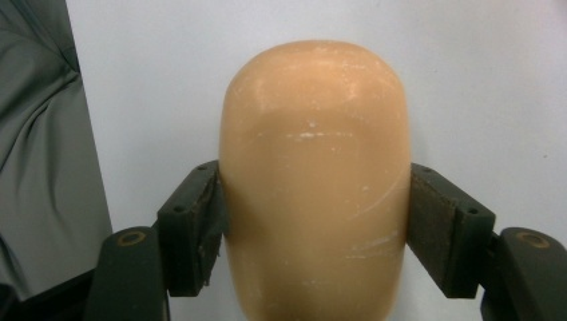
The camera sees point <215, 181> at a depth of 9 centimeters.
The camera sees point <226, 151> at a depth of 8 centimeters.
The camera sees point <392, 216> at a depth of 8 centimeters.
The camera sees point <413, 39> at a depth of 12 centimeters.
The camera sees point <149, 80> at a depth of 12 centimeters.
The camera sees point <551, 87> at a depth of 12 centimeters.
